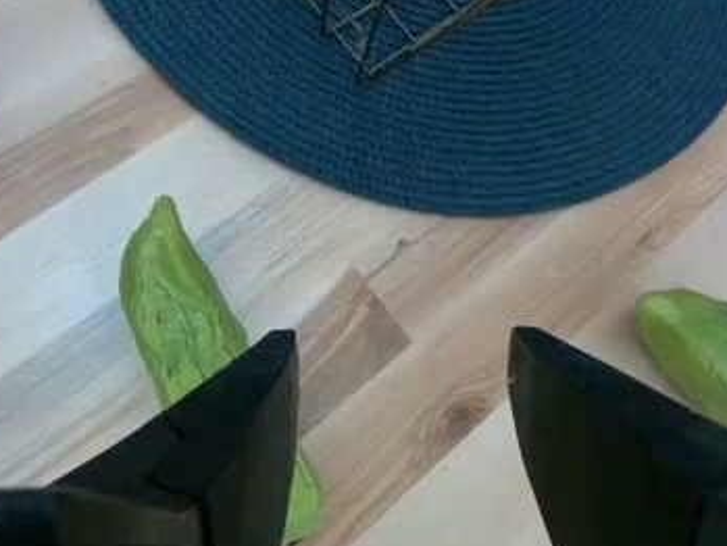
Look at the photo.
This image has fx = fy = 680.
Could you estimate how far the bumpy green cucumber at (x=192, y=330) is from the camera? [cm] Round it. It's roughly 23 cm from the lens.
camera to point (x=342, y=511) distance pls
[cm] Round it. Roughly 27 cm.
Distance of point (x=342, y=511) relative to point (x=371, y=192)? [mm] Estimated: 130 mm.
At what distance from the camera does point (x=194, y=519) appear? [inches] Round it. 2 in.
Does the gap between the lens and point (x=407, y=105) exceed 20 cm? yes
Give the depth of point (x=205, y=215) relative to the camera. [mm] Approximately 274 mm.
